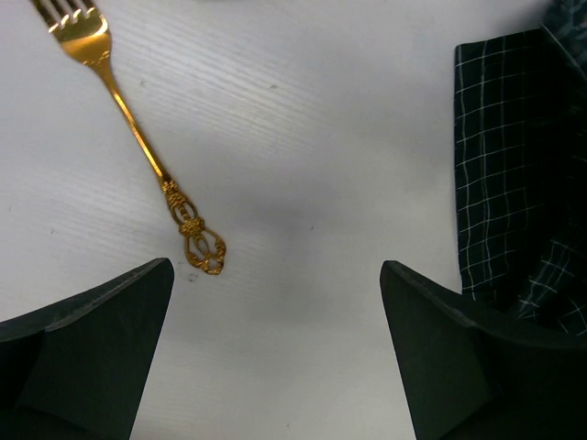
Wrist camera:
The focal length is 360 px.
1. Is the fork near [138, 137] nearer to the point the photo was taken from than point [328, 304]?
yep
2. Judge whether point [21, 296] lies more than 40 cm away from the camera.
nope
